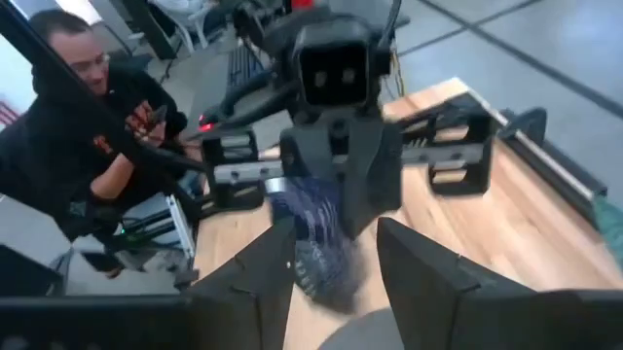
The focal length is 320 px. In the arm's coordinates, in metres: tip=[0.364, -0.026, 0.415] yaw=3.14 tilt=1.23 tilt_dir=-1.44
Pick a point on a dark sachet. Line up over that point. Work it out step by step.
Dark sachet: at (313, 223)
Going straight down, the gripper lands at: (361, 278)
Offset right in the image ≈ -0.014 m
Offset up in the image ≈ 0.018 m
Image right, in the arm's axes = (cos(yaw), sin(yaw)) = (cos(3.14), sin(3.14)) = (-1.000, 0.002)
Image up, in the arm's axes = (-sin(yaw), cos(yaw)) = (-0.002, -1.000)
Move = offset right × image right + offset up × image up = -0.014 × (-1.000, 0.002) + 0.018 × (-0.002, -1.000) = (0.014, -0.018) m
Goal = tip + move = (0.364, -0.026) + (0.014, -0.018) = (0.378, -0.044) m
Distance to move = √(0.014² + (-0.018)²) = 0.023 m
Lined up before the move (within 0.02 m)? 0.023 ≥ 0.02, so no
